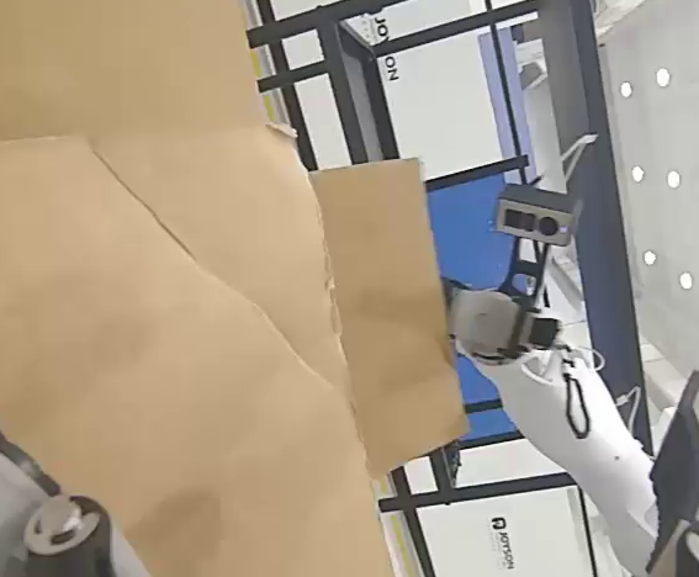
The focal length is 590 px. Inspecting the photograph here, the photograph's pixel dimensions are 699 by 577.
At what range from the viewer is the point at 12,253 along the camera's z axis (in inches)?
6.01

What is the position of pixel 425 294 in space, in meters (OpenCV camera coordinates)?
(0.062, 0.005, 0.478)

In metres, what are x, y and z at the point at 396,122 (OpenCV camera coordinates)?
(0.230, -0.802, 2.954)

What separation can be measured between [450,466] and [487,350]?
0.570 m

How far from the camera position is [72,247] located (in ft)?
0.568

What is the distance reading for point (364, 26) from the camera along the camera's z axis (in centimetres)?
288.2

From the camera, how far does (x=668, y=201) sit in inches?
225.58

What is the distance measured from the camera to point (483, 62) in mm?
2822

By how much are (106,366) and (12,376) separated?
0.101 feet

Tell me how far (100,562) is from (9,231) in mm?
106

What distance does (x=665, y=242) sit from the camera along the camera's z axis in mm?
5731

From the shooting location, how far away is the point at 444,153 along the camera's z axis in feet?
9.690

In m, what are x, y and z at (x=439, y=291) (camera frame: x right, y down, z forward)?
(0.073, 0.003, 0.481)

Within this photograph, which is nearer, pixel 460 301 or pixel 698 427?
pixel 698 427

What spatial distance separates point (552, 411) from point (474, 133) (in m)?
2.541

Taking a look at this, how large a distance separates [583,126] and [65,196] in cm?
81.6

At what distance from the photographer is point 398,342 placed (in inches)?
18.59

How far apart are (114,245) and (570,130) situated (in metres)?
0.907

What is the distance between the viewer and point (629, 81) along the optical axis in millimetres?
6024
